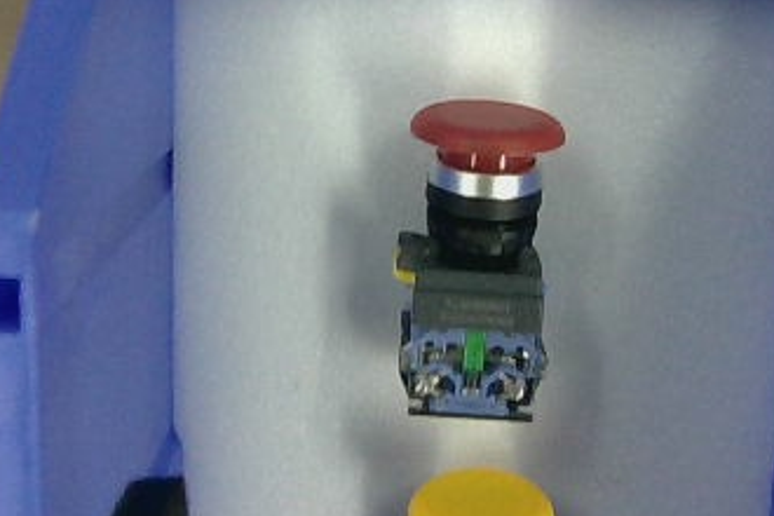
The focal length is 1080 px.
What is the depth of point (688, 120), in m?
0.297
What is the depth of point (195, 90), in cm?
29.1
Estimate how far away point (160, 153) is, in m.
0.277
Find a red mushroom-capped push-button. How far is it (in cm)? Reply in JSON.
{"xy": [484, 137], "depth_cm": 26.1}
